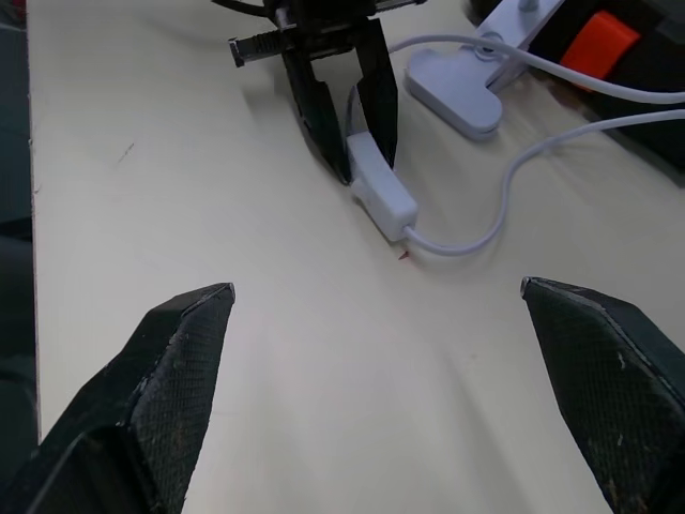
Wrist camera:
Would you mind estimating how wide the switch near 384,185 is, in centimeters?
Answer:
2.4 centimeters
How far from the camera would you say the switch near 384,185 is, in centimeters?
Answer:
20.2 centimeters
